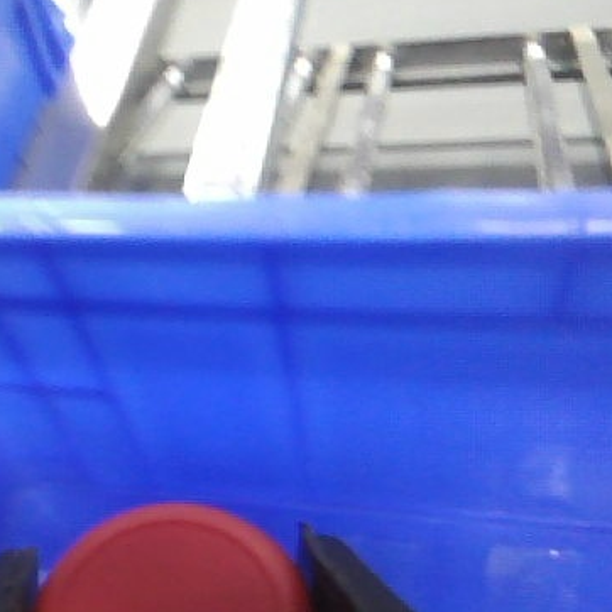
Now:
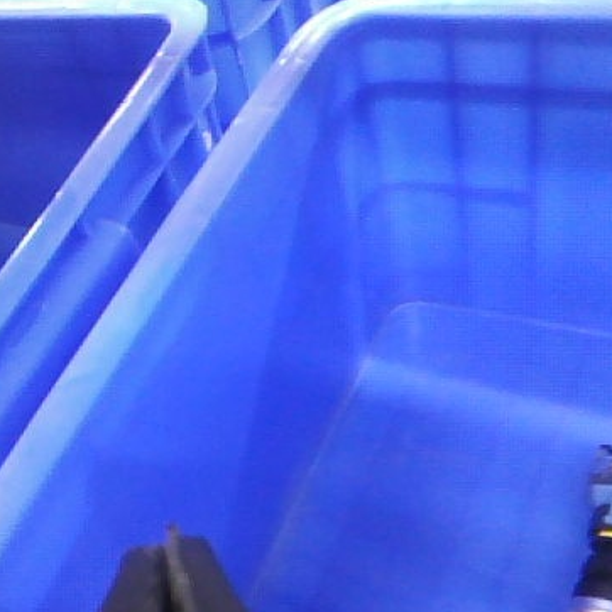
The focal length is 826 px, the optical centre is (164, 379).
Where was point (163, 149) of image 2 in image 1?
out of view
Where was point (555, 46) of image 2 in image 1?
[69, 262]
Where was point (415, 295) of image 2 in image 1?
[33, 481]
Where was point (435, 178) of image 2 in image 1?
[7, 379]
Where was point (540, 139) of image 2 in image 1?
[93, 344]
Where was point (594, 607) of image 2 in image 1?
out of view
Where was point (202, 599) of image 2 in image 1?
on the gripper
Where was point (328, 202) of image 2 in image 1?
out of view
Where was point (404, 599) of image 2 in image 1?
out of view
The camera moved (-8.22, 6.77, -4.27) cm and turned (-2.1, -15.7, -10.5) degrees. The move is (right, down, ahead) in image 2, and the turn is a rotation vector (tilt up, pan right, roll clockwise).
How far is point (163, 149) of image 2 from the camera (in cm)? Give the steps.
In image 1: out of view, so can't triangulate
Depth ≈ 32.2 cm
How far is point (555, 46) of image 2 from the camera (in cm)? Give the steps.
In image 1: (69, 262)
Lens distortion: small
Without the rotation = (69, 262) rotated by (2.1, 15.7, 10.5) degrees = (322, 235)
Disparity in x = 322 - 555 = -233 px
Pixels from centre = 322 - 164 = 158 px
Depth = (focal length · move right - pixels from centre · move ahead) / disparity = (826 · (-8.22) - 158 · (-4.27)) / (-233) = (-6789.72 - (-674.66)) / (-233) = -6115.06 / (-233) = 26.2 cm
